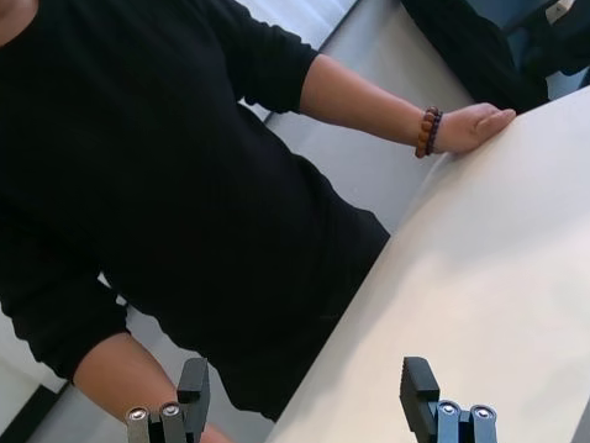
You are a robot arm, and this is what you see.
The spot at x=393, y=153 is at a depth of 168.5 cm.
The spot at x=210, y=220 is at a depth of 62.9 cm.
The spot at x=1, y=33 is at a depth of 51.5 cm.
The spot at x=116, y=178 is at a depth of 57.4 cm.
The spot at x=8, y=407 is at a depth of 110.2 cm.
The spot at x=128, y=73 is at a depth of 57.4 cm.
